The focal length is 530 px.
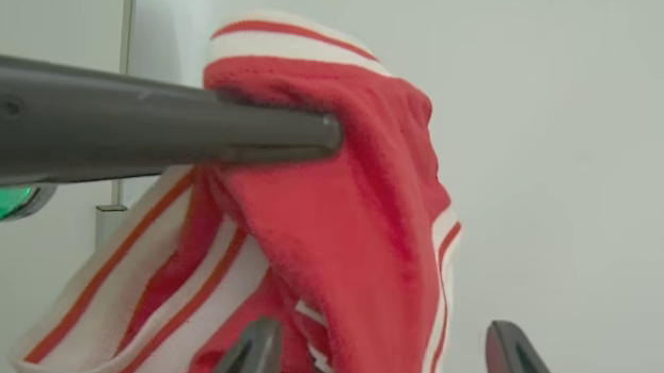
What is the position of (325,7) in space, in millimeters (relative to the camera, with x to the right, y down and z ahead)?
(-9, -241, 790)

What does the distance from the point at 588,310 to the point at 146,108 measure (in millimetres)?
540

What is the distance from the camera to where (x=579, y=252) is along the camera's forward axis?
539 millimetres

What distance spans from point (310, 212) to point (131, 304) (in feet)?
0.16

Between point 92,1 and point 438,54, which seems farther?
point 92,1

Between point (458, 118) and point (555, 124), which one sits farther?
point (458, 118)

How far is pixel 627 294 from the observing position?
0.50 m

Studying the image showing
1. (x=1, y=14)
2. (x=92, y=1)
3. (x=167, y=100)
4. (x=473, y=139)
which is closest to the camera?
(x=167, y=100)

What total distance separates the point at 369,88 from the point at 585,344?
0.51 meters

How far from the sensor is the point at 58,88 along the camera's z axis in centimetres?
10.8

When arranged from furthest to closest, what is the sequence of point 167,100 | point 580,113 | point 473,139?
point 473,139 → point 580,113 → point 167,100

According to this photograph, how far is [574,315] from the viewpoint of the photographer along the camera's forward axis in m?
0.54

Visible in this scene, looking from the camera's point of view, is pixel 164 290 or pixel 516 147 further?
pixel 516 147

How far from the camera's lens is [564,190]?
1.820 ft

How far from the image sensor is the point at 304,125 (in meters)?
0.13

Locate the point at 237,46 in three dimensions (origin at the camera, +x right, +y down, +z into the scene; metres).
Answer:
(-0.022, -0.032, 0.135)

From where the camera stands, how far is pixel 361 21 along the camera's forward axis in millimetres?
748

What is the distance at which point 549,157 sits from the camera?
56.8 centimetres

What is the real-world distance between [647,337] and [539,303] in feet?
0.39

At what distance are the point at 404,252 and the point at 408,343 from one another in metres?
0.02

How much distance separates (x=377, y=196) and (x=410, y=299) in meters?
0.03

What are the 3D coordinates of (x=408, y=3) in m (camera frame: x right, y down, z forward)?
(0.095, -0.223, 0.699)

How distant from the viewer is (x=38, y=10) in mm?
863
